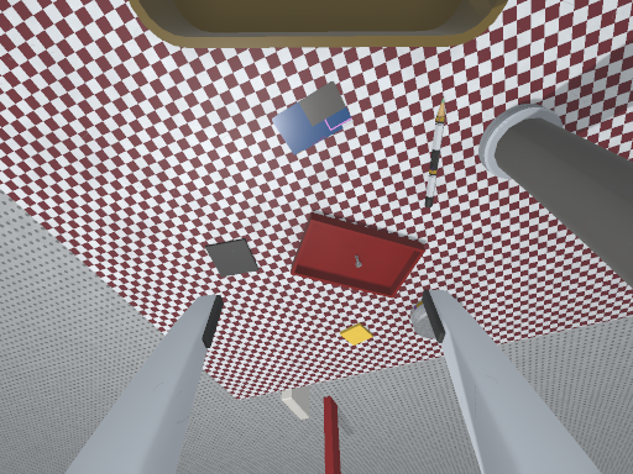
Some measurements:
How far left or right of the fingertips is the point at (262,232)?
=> Should be 0.084 meters to the left.
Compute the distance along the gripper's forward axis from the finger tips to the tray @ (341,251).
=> Approximately 0.300 meters.
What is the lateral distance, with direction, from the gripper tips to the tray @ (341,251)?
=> Roughly 0.040 meters to the right.
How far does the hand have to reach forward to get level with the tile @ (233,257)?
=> The tile @ (233,257): 0.299 meters.
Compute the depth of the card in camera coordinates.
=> It's 0.374 meters away.
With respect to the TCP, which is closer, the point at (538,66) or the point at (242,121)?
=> the point at (242,121)
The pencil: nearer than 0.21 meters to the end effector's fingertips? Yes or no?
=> No.
